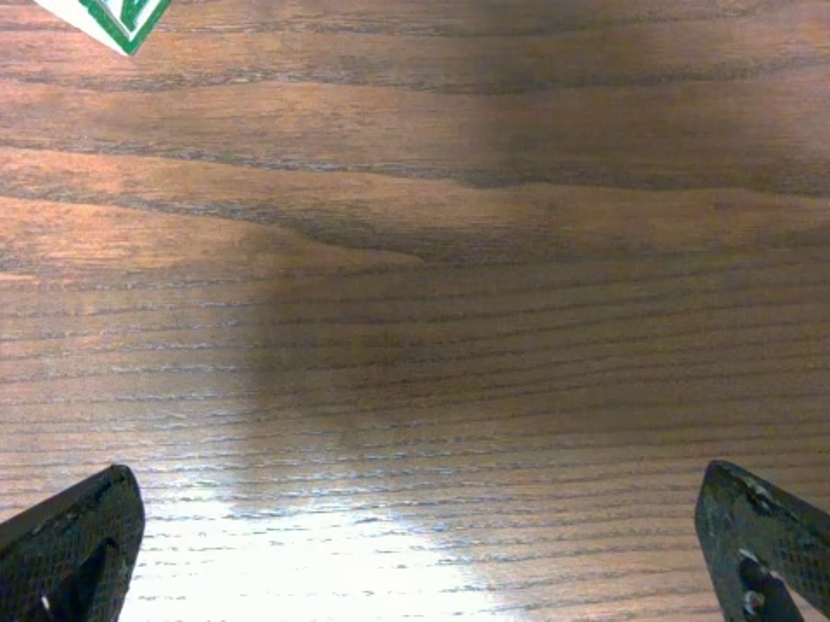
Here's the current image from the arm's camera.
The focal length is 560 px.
Robot, how far up or down in your own frame do you need to shift to line up with the whitish block @ (111, 28), in inches? Answer: Up by 3.0 inches
Tell me the sideways offset of the whitish block @ (111, 28) relative to the end effector. I need it in inches. Answer: Left by 3.1 inches
In gripper-forward terms, how far away is the whitish block @ (111, 28) from the tips, in inches? Answer: About 3.5 inches
